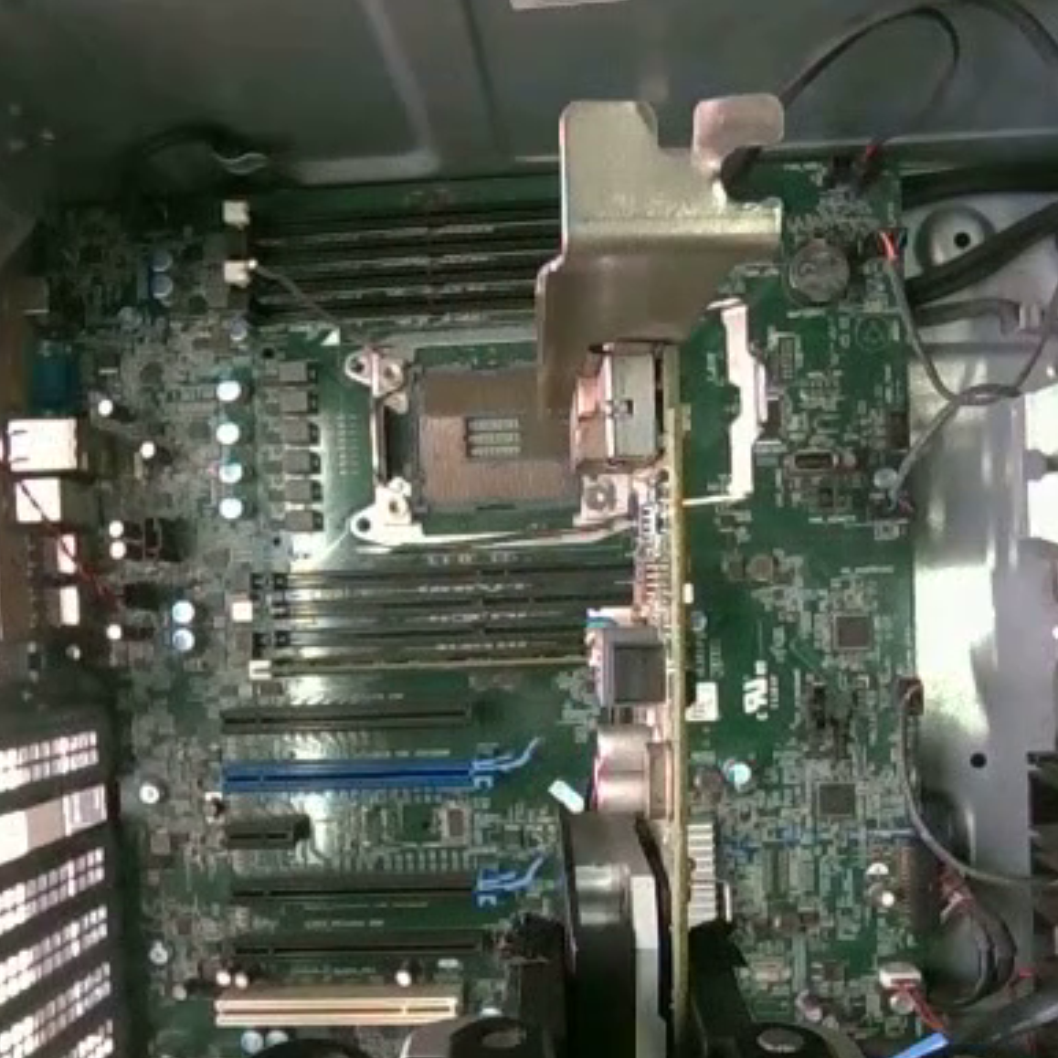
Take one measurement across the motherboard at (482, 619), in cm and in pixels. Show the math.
True size ≈ 30.0 cm
Edges: (74, 652), (907, 585)
Apparent size = √((907 - 74)² + (652 - 585)²) = 836 px
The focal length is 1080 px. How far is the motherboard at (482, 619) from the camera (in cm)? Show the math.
Depth = focal length · true size / apparent size = 1080 · 30.0 / 836 = 38.8 cm
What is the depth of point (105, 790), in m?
0.39
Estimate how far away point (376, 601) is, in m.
0.39
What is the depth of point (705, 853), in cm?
38.2
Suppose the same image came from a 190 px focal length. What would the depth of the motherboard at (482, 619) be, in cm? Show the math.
Depth = focal length · true size / apparent size = 190 · 30.0 / 836 = 6.8 cm
